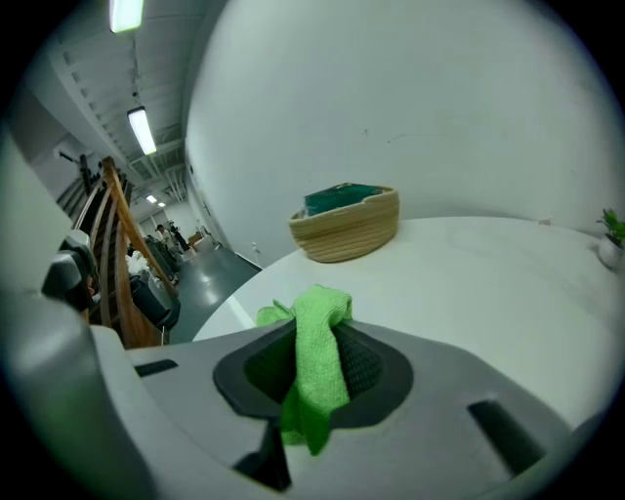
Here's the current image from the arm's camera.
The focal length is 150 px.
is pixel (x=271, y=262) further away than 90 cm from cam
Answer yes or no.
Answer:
Yes.
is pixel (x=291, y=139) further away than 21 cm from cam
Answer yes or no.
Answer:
Yes.
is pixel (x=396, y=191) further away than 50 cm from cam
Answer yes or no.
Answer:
No.
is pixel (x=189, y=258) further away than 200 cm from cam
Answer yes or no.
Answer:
Yes.
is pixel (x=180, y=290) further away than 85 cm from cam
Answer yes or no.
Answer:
Yes.
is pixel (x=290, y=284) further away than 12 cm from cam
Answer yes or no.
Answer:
Yes.
